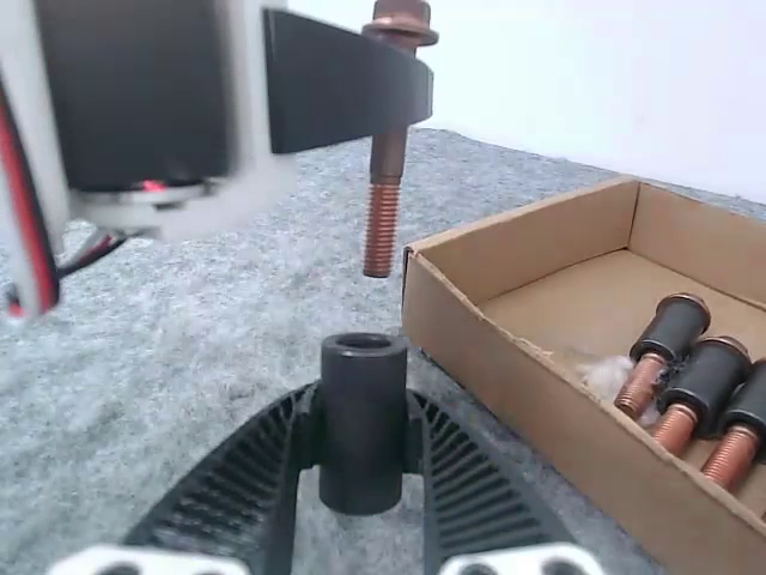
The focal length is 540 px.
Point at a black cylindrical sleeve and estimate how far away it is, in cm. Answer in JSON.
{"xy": [362, 445], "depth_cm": 11.5}
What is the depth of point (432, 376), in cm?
21.9
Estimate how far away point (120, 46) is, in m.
0.069
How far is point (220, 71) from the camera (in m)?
0.077
